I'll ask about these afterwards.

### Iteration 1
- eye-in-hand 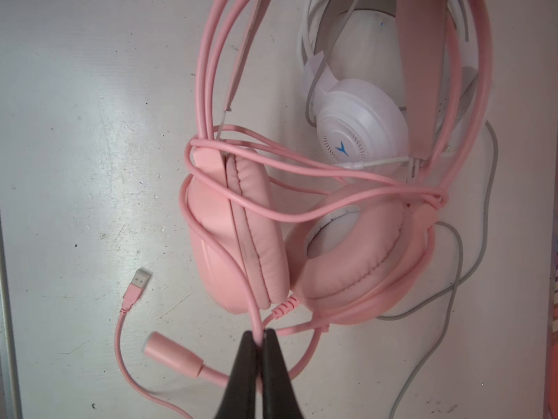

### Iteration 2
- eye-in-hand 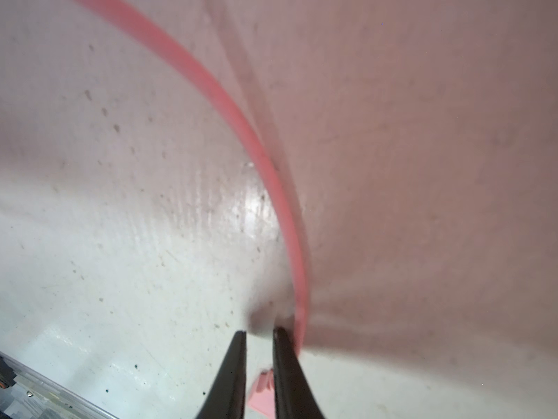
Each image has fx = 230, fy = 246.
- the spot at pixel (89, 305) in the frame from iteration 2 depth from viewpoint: 13.3 cm
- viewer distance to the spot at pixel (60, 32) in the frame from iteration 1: 22.9 cm
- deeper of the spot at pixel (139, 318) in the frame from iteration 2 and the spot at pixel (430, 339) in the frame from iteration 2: the spot at pixel (139, 318) in the frame from iteration 2
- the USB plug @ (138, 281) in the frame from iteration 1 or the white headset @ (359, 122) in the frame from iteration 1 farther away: the USB plug
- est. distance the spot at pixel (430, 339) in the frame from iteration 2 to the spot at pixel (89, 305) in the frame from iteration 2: 17.2 cm
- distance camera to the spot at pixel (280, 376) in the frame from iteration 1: 6.9 cm
